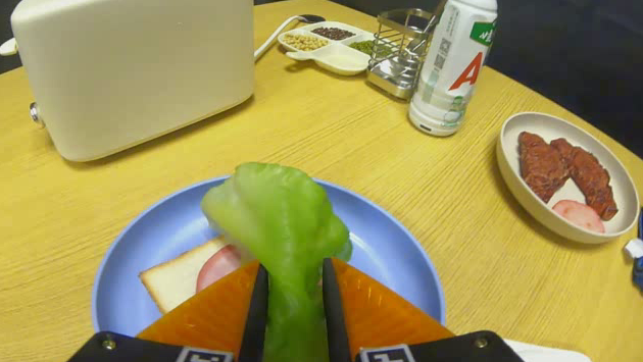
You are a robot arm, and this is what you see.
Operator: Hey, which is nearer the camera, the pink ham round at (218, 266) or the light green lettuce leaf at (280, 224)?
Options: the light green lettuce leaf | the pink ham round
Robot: the light green lettuce leaf
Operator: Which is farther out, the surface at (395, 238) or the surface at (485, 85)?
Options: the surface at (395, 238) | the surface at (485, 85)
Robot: the surface at (485, 85)
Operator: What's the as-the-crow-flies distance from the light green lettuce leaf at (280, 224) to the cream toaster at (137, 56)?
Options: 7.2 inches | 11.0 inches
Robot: 7.2 inches
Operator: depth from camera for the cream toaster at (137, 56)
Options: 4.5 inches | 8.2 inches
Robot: 8.2 inches
